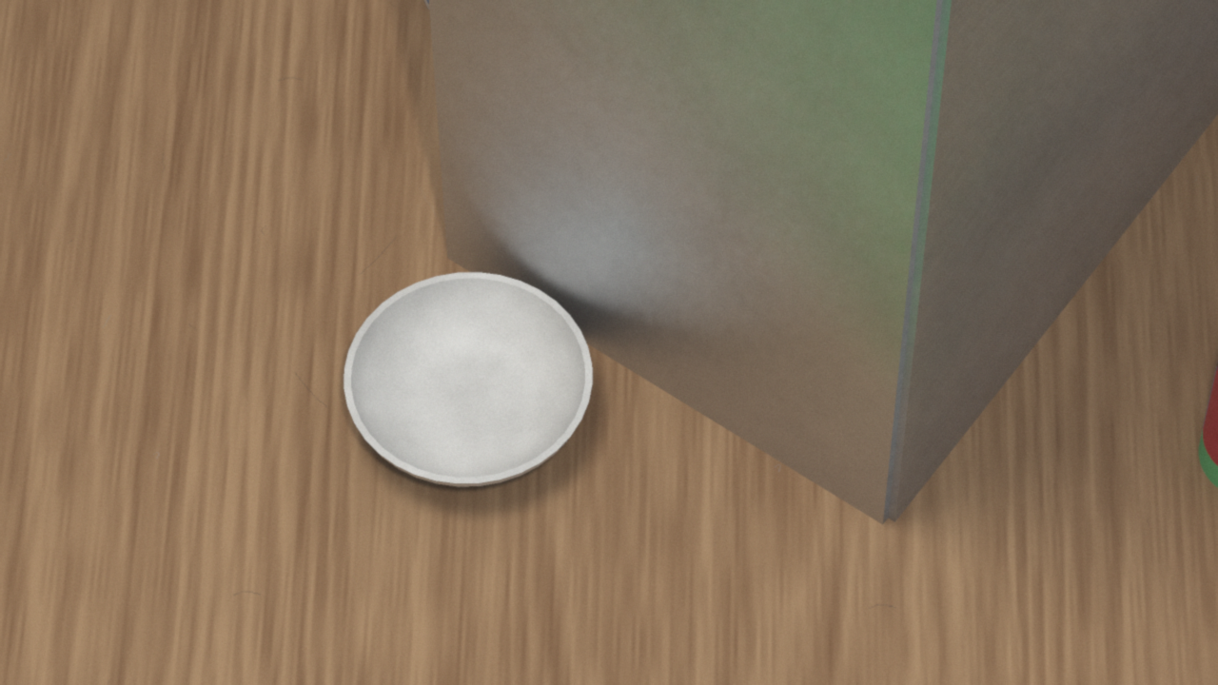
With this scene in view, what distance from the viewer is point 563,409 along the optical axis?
66.69 inches

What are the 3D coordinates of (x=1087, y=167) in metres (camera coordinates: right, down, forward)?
(0.195, -0.071, 1.644)

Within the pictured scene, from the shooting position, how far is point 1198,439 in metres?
1.698

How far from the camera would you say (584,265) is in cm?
167.5

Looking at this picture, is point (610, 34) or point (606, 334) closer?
point (610, 34)

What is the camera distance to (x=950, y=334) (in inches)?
62.90

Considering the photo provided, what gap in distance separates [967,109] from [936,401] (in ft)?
0.678

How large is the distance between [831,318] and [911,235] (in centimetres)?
9.1

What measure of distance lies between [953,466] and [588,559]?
0.522 feet

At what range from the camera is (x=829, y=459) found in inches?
65.55

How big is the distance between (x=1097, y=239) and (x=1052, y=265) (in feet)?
0.160

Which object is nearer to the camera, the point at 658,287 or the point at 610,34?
the point at 610,34

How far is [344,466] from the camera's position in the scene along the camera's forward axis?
1694 mm

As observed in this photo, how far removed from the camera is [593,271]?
65.90 inches

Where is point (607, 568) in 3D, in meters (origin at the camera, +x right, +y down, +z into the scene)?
(-0.001, 0.093, 1.667)

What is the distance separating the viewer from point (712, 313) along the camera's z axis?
163.6cm

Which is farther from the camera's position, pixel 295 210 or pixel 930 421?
pixel 295 210

